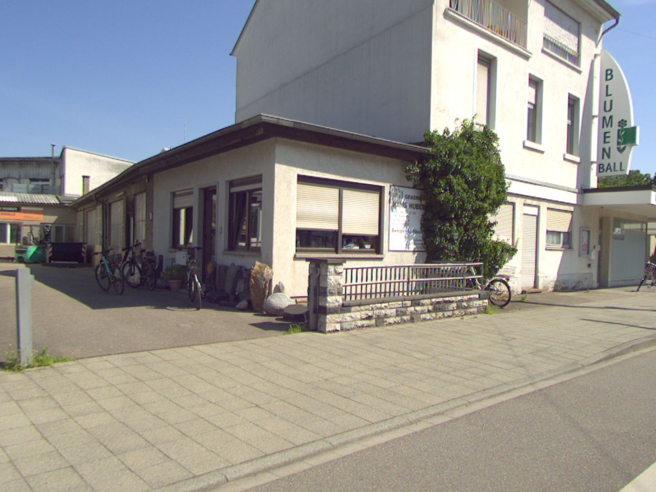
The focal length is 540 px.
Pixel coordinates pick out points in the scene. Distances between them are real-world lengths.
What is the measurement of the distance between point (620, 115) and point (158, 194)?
16491 mm

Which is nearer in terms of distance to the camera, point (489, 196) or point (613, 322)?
point (613, 322)

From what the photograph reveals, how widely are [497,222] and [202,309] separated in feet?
31.8

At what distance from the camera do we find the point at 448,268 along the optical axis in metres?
11.4

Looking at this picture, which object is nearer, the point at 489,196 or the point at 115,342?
the point at 115,342

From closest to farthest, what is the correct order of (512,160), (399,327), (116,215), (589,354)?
(589,354)
(399,327)
(512,160)
(116,215)

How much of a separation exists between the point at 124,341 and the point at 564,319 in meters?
8.80

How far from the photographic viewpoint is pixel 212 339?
294 inches

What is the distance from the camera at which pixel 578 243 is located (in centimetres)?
1992

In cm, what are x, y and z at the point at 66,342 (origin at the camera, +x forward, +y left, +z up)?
(660, 332, -119)

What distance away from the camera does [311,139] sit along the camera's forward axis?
34.7ft

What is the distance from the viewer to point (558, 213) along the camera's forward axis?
1889 cm

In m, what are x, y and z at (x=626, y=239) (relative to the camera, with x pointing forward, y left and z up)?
(23.65, -12.39, 0.25)

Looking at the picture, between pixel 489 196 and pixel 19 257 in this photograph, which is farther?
pixel 19 257

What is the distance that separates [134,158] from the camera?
1394cm

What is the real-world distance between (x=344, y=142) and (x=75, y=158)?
104ft

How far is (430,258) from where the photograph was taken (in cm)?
1311

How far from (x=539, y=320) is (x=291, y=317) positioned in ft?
18.1

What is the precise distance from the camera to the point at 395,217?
501 inches

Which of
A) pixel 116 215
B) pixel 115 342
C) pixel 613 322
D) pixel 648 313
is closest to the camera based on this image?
pixel 115 342

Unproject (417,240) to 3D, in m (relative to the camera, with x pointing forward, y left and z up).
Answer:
(13.06, -2.10, 0.13)

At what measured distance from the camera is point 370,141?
11617mm

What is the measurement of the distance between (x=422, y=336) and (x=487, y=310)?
3.88 metres
